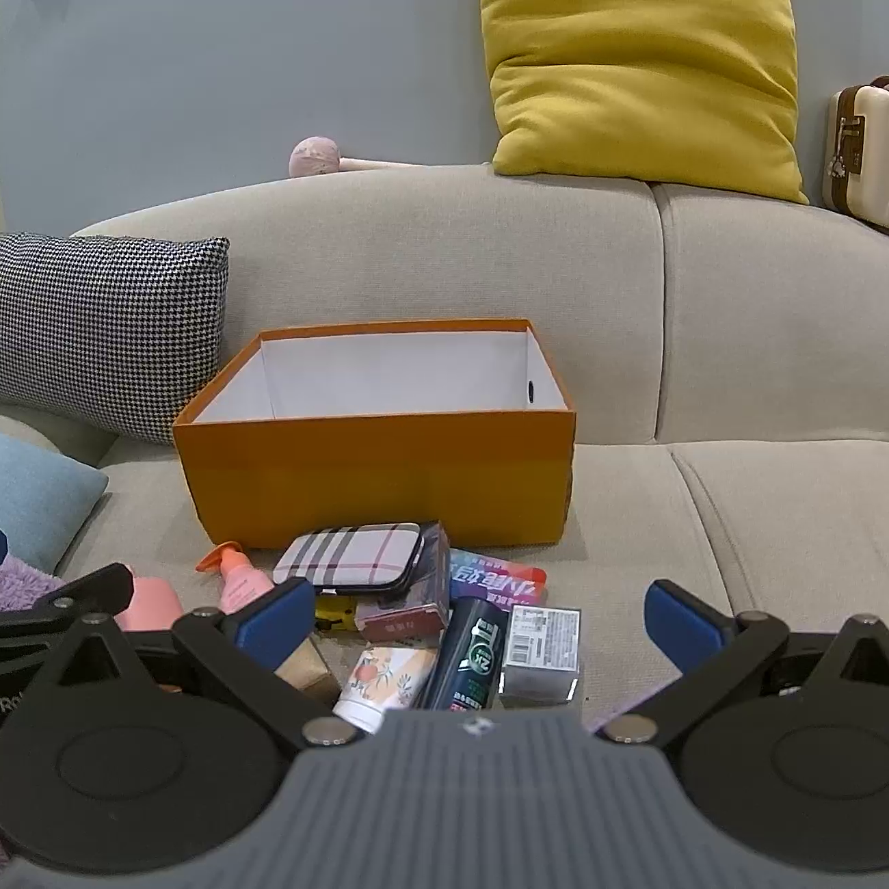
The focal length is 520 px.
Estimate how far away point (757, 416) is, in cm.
56.1
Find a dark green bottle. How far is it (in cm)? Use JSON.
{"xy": [480, 653], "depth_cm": 30.4}
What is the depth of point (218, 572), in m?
0.374
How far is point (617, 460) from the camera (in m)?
0.489
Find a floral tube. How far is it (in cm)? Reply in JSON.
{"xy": [384, 680], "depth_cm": 29.1}
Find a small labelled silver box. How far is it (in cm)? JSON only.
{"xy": [544, 646], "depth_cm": 28.9}
